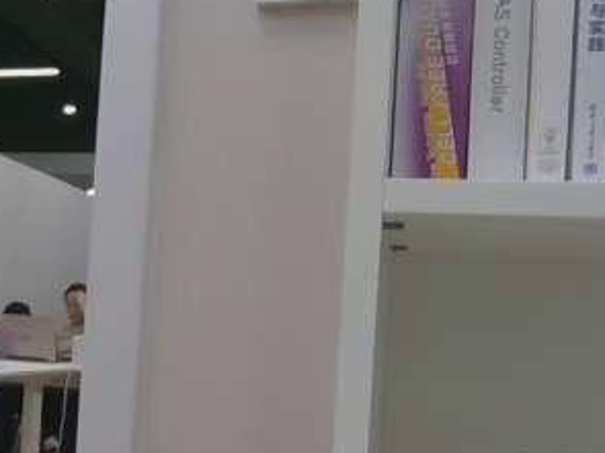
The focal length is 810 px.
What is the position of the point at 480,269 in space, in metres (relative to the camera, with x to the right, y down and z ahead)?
(0.135, 0.035, 0.657)

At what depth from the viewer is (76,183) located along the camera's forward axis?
6540 mm

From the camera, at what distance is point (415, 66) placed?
50.2 cm

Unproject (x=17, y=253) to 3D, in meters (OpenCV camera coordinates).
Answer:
(-2.146, 0.187, 5.853)

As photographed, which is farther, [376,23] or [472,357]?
[472,357]

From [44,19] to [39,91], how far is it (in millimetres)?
600

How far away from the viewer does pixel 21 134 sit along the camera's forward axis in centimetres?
668.2

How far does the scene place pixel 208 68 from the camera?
724 millimetres

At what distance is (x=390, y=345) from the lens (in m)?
0.657

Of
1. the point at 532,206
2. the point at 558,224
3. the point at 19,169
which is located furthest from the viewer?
the point at 19,169

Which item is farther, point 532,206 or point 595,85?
point 595,85

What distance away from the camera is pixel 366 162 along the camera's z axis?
1.438 feet

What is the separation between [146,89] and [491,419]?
397 millimetres

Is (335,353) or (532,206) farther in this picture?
(335,353)

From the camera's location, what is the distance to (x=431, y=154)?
495 mm

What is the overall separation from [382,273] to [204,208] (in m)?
0.287

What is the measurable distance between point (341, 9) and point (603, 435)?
398mm

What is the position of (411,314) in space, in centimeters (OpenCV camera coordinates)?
(8.3, 7.0, 65.9)

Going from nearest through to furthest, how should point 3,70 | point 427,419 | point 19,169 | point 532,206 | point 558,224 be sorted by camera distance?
point 532,206 → point 558,224 → point 427,419 → point 19,169 → point 3,70

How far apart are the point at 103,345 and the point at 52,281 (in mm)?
5855

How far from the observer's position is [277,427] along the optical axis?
0.679 meters

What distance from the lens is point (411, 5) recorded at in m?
0.506

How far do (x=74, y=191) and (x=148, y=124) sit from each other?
6313mm
